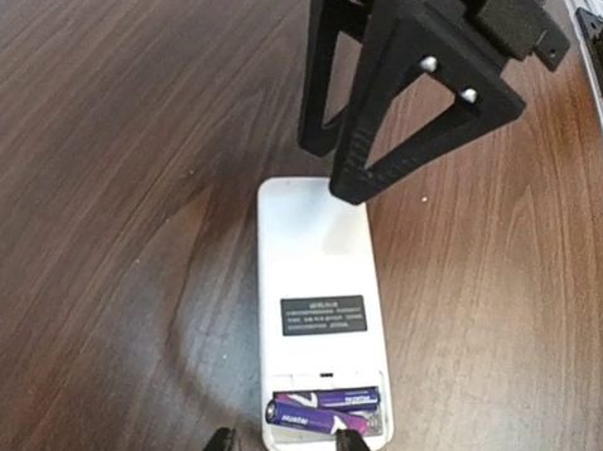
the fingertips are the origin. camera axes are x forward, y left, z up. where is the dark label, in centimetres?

8.6, -2.4, 1.5

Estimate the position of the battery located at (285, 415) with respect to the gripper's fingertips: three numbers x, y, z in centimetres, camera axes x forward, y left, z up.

6.1, 0.0, -2.0

